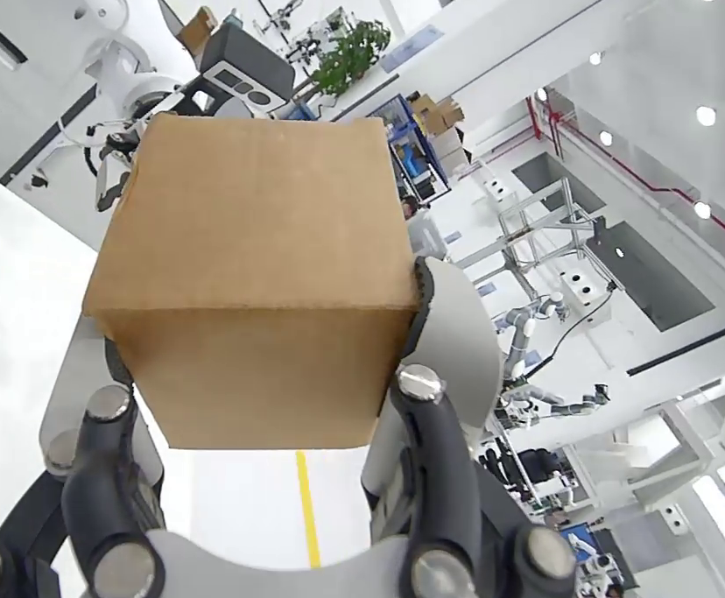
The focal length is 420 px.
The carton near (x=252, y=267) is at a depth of 99 millimeters.
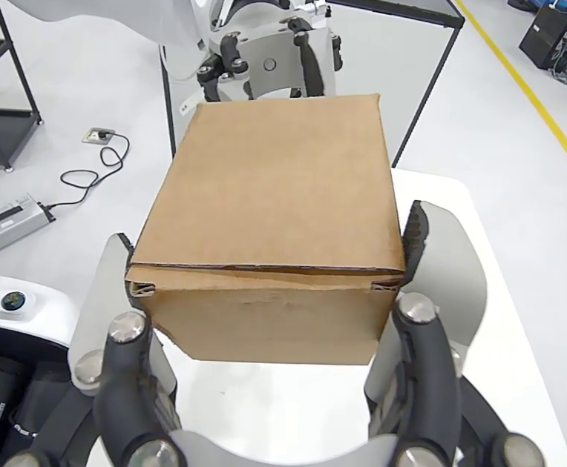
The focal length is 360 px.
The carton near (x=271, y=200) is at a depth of 114 millimeters.
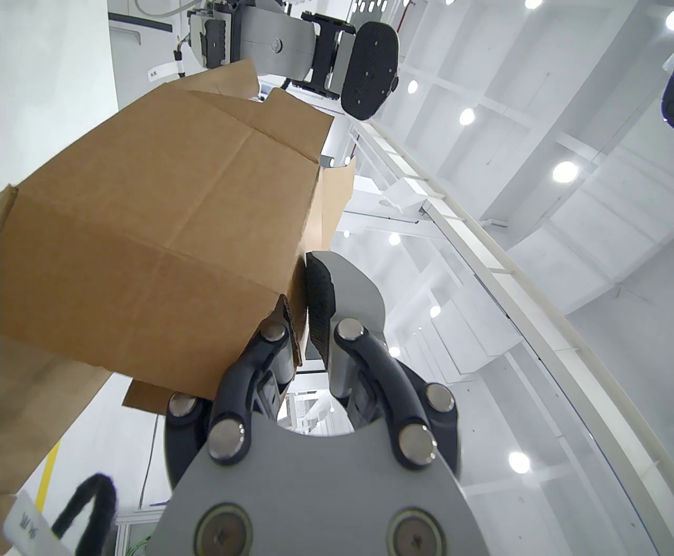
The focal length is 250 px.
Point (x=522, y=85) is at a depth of 4070 millimeters.
